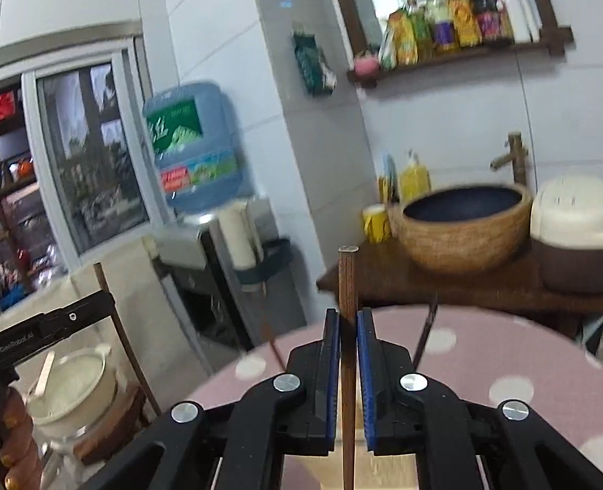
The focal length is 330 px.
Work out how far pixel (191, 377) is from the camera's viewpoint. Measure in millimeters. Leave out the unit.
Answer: 1186
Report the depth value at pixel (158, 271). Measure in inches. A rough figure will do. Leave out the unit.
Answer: 44
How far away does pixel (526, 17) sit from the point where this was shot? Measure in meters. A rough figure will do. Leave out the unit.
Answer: 0.59
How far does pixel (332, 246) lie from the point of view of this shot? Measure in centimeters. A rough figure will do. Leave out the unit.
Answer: 104
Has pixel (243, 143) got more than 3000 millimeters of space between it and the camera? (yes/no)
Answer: No.
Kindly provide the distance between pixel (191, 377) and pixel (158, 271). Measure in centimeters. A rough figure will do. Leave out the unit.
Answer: 44
